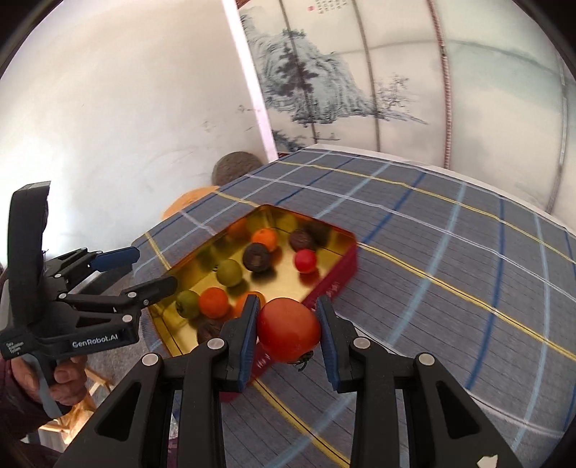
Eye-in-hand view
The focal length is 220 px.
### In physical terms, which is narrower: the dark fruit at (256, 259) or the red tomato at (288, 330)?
red tomato

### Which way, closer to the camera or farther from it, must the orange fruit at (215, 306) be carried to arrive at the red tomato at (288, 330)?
closer

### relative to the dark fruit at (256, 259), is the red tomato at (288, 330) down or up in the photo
down

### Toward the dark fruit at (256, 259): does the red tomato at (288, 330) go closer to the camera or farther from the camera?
farther

